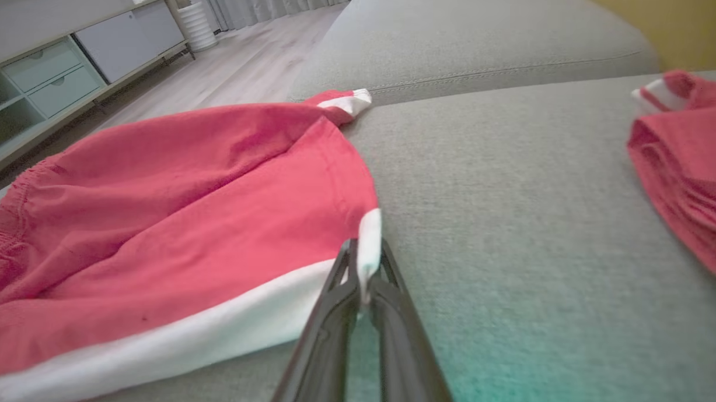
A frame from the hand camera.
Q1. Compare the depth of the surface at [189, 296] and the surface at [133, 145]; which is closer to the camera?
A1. The surface at [189, 296]

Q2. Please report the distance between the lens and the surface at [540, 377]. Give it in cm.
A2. 8.7 cm

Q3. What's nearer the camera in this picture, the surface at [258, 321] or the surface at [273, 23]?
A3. The surface at [258, 321]

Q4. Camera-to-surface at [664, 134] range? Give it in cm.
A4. 12.1 cm

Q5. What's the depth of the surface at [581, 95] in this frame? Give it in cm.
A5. 22.0 cm

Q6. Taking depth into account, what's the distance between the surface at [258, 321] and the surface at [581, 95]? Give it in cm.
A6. 27.1 cm

